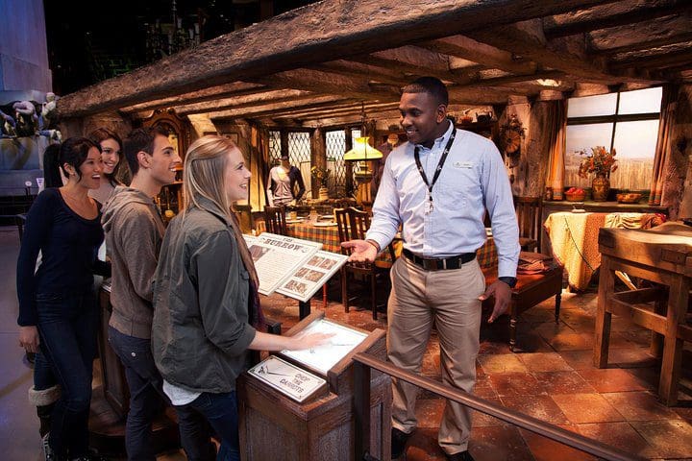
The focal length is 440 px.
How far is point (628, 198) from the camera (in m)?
6.117
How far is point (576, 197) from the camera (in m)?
6.562
